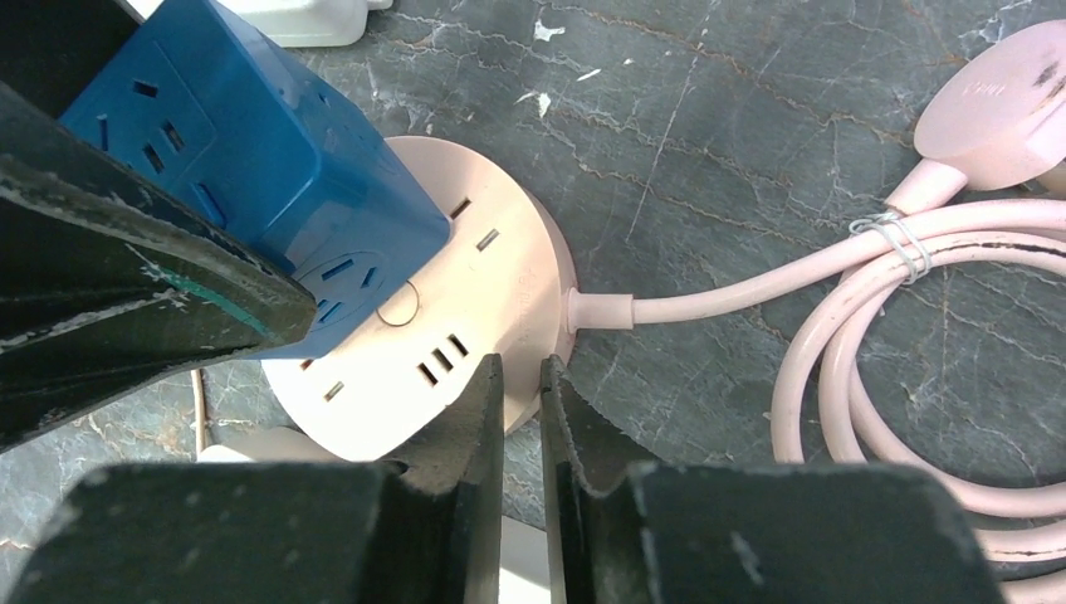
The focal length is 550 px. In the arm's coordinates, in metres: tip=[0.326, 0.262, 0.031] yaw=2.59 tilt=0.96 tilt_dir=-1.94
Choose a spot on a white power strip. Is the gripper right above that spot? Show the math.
White power strip: pixel (479, 307)
Spot straight below the gripper: (526, 364)
Offset right in the picture ≈ -0.013 m
Offset up in the picture ≈ 0.015 m
Picture right, in the arm's axes = (cos(yaw), sin(yaw)) = (cos(2.59), sin(2.59)) = (-0.852, 0.524)
Picture up, in the arm's axes = (-sin(yaw), cos(yaw)) = (-0.524, -0.852)
Move = offset right * picture right + offset up * picture up = -0.013 * (-0.852, 0.524) + 0.015 * (-0.524, -0.852) = (0.003, -0.020) m
Goal = tip + move = (0.326, 0.262) + (0.003, -0.020) = (0.329, 0.242) m
Distance to move = sqrt(0.003^2 + (-0.020)^2) = 0.02022 m
Lined up (within 0.02 m)? 0.02022 >= 0.02, so no
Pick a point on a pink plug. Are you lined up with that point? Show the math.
Pink plug: pixel (989, 135)
Spot straight below the gripper: (526, 364)
Offset right in the picture ≈ 0.116 m
Offset up in the picture ≈ 0.057 m
Picture right, in the arm's axes = (cos(yaw), sin(yaw)) = (cos(2.59), sin(2.59)) = (-0.852, 0.524)
Picture up, in the arm's axes = (-sin(yaw), cos(yaw)) = (-0.524, -0.852)
Move = offset right * picture right + offset up * picture up = 0.116 * (-0.852, 0.524) + 0.057 * (-0.524, -0.852) = (-0.129, 0.012) m
Goal = tip + move = (0.326, 0.262) + (-0.129, 0.012) = (0.197, 0.274) m
Distance to move = sqrt((-0.129)^2 + 0.012^2) = 0.130 m
Lined up (within 0.02 m)? 0.130 >= 0.02, so no
